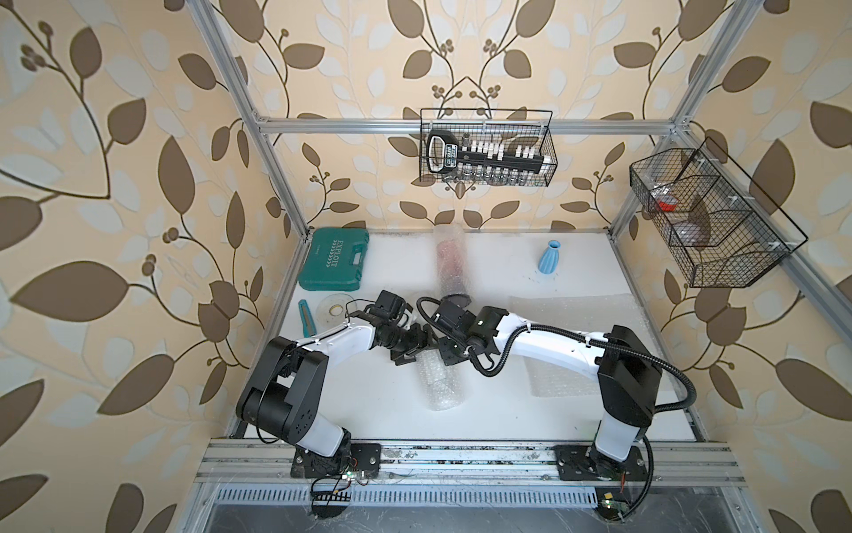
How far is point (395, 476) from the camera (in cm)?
74.0
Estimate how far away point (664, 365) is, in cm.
42.4
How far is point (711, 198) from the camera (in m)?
0.78
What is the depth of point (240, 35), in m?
0.79
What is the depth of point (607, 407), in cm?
48.9
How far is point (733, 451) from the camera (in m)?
0.77
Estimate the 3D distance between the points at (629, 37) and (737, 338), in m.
0.75
